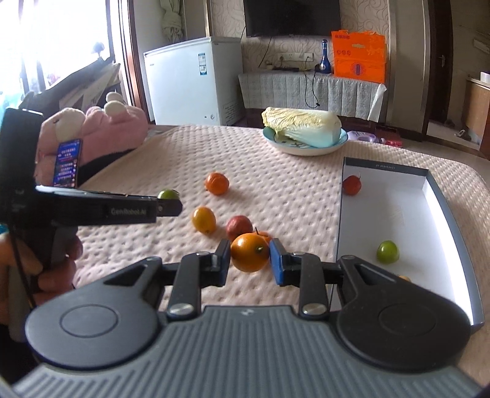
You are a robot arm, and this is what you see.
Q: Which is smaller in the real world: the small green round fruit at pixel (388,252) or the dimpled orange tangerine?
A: the small green round fruit
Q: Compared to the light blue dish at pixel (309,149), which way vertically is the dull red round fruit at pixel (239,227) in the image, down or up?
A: down
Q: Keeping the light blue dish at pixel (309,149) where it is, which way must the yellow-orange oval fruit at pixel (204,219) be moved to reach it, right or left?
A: right
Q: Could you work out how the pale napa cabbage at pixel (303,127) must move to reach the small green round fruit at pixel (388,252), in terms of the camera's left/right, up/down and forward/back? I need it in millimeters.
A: right 39 mm, then down 207 mm, then back 265 mm
